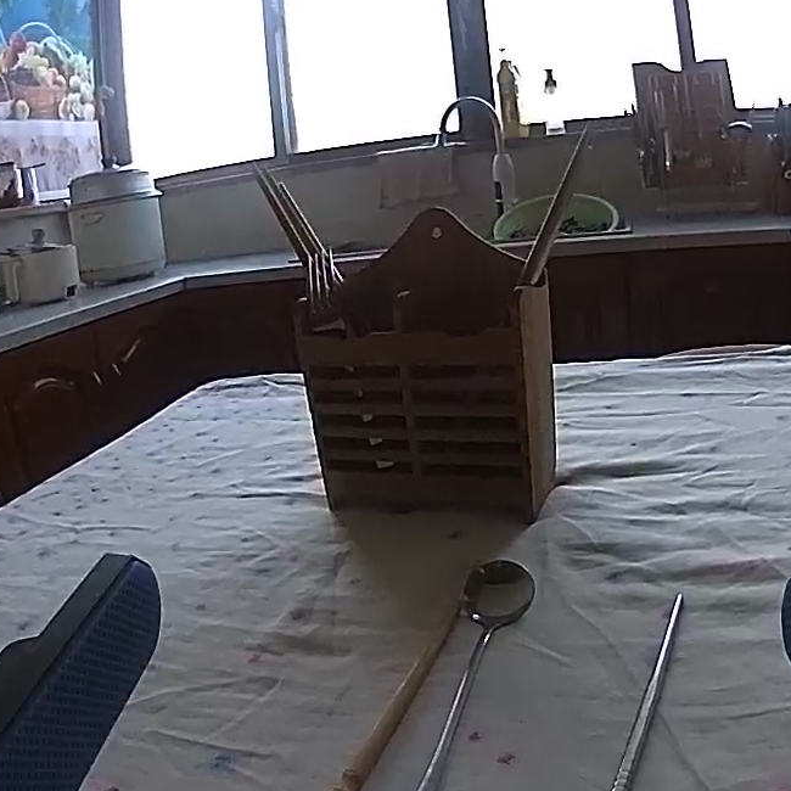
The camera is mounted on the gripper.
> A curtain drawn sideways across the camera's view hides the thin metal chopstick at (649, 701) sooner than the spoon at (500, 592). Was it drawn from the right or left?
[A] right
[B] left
[A]
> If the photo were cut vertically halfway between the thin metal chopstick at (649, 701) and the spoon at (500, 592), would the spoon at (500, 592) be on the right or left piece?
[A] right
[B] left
[B]
